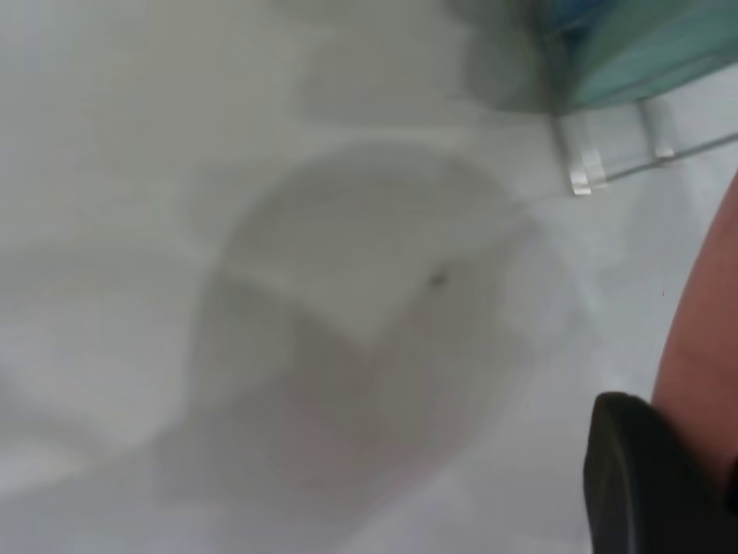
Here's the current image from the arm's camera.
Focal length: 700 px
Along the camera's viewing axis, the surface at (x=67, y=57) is 19.3 cm out.
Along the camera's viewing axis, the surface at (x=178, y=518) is 19.3 cm out.
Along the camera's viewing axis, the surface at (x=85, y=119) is 19.4 cm out.
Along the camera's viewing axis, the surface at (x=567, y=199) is 32.3 cm out.
